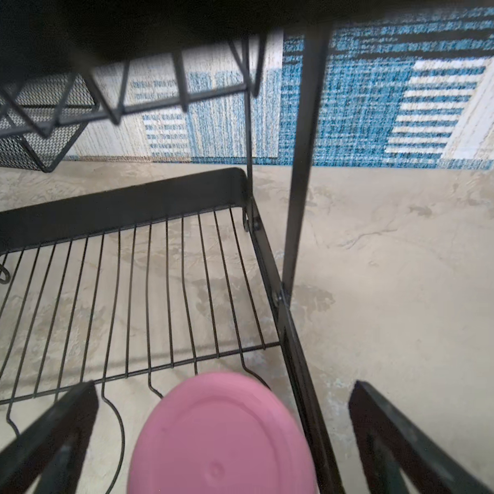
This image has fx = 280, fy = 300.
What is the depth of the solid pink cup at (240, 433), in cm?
9.7
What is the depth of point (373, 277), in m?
0.264
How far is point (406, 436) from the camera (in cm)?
7.0
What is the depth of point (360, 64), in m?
0.309
